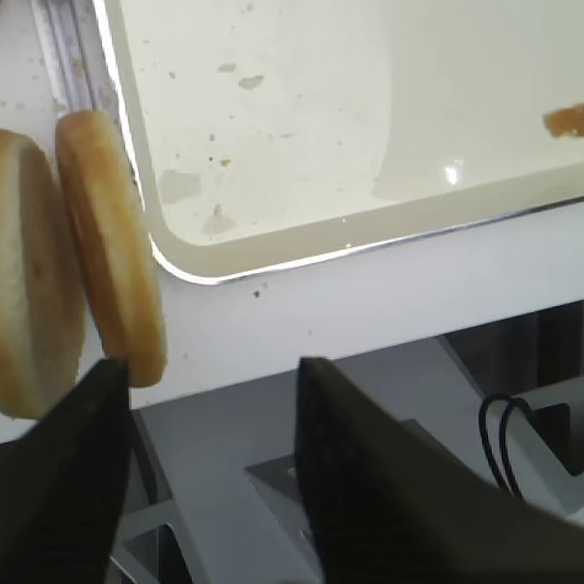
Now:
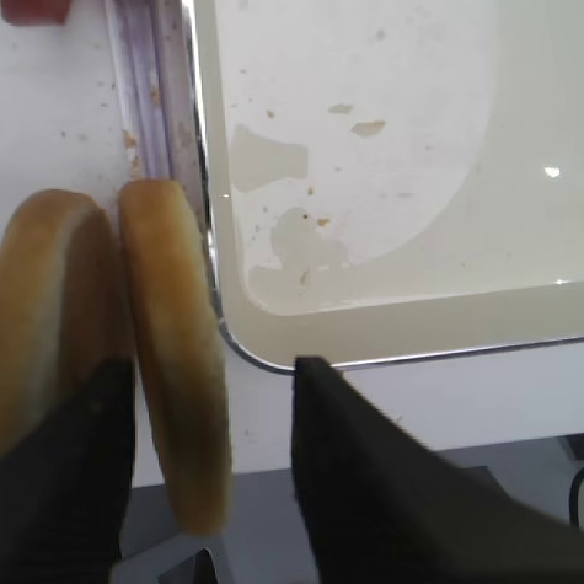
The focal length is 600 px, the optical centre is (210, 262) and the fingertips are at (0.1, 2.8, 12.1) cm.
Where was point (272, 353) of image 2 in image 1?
[196, 270]
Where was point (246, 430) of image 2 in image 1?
[184, 354]
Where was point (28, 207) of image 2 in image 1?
out of view
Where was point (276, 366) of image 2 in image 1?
[200, 283]
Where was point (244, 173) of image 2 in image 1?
[156, 126]
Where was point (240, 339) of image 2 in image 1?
[168, 259]
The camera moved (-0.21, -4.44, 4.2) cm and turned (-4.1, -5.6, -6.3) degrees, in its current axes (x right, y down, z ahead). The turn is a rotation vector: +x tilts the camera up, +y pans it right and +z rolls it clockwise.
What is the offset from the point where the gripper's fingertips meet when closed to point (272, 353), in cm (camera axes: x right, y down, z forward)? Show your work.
In image 1: (196, 270)
Lens distortion: small
Corrected for the turn = (196, 270) rotated by (4.1, 5.6, 6.3) degrees = (256, 229)
Disparity in y = 229 - 353 = -124 px
Pixels from centre = 229 - 262 = -33 px
Depth = (focal length * move down - pixels from centre * move ahead) / disparity = (600 * (-4.44) - (-33) * 4.2) / (-124) = (-2664 - (-138.6)) / (-124) = -2525.4 / (-124) = 20.4 cm
Right of the camera = (x - centre x) * depth / focal length = (272 - 210) * 20.4 / 600 = 2.1 cm
Down from the camera = (y - centre y) * depth / focal length = (353 - 262) * 20.4 / 600 = 3.1 cm
Offset = (right, down, depth) - fingertips = (2.1, 3.1, 20.4) - (0.1, 2.8, 12.1) = (2.0, 0.3, 8.3) cm
Would the fingertips close on that exact spot? no
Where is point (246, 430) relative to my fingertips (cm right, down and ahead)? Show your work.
In image 1: (184, 354)
Lens distortion: small
Corrected for the turn = (184, 354) rotated by (4.1, 5.6, 6.3) degrees = (235, 310)
Disparity in y = 310 - 430 = -120 px
Pixels from centre = 310 - 262 = 48 px
Depth = (focal length * move down - pixels from centre * move ahead) / disparity = (600 * (-4.44) - 48 * 4.2) / (-120) = (-2664 - 201.6) / (-120) = -2865.6 / (-120) = 23.9 cm
Right of the camera = (x - centre x) * depth / focal length = (246 - 210) * 23.9 / 600 = 1.4 cm
Down from the camera = (y - centre y) * depth / focal length = (430 - 262) * 23.9 / 600 = 6.7 cm
Offset = (right, down, depth) - fingertips = (1.4, 6.7, 23.9) - (0.1, 2.8, 12.1) = (1.3, 3.9, 11.8) cm
Would the fingertips close on that exact spot? no
